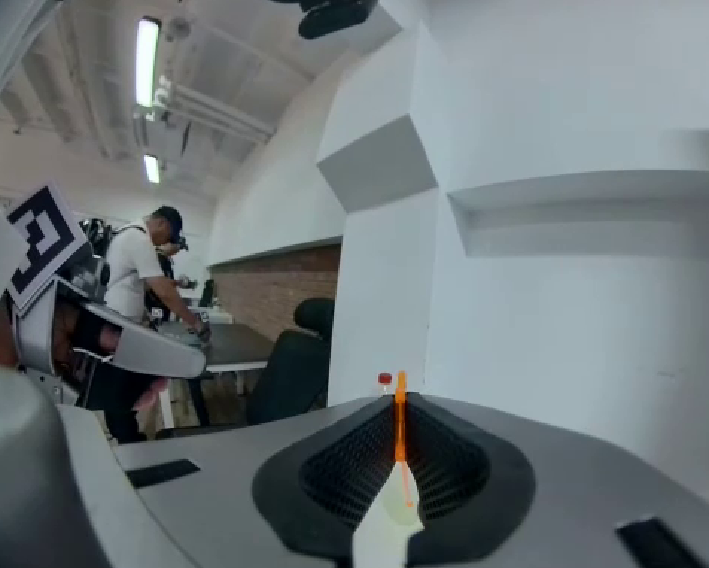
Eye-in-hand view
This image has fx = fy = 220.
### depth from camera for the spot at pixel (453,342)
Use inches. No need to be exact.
~22 inches

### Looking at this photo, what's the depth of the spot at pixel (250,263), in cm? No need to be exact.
~213 centimetres

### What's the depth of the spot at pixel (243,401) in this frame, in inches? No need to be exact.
~79 inches

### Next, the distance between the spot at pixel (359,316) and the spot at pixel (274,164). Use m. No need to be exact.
~1.60 metres

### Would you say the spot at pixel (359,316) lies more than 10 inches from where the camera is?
Yes

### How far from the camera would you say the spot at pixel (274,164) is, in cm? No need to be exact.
~168 centimetres

